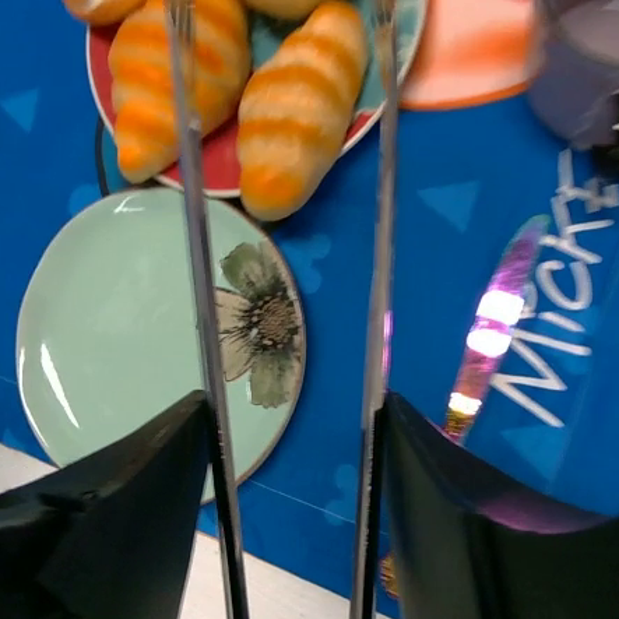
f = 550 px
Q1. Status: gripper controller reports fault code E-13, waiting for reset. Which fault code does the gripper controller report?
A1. Fault code E-13

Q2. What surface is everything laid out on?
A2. The things are on a bright blue covering with lighter blue shapes and white lettering.

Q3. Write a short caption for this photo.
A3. Gripper reaching over a table setting

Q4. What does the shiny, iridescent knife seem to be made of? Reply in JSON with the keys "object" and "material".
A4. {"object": "knife", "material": "metal"}

